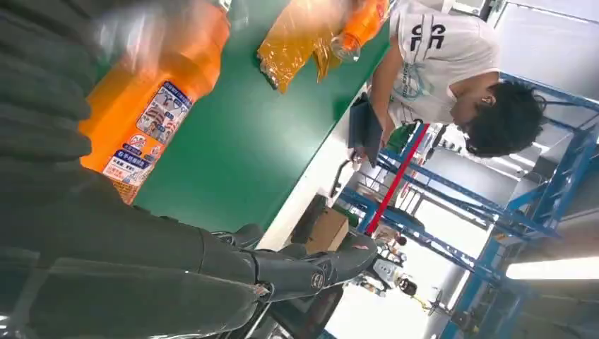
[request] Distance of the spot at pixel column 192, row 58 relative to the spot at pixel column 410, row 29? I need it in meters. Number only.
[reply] 0.780
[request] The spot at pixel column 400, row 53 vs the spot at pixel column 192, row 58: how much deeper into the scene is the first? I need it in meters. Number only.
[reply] 0.629
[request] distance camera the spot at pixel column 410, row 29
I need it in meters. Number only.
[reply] 0.866
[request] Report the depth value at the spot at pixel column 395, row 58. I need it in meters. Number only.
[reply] 0.916
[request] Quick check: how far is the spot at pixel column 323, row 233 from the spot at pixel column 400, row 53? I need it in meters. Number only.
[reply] 0.642
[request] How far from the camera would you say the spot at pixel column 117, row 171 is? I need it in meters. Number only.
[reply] 0.277
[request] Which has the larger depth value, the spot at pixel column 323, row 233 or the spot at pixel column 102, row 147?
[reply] spot at pixel column 323, row 233
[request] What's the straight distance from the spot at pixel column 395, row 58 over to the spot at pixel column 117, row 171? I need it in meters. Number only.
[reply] 0.857
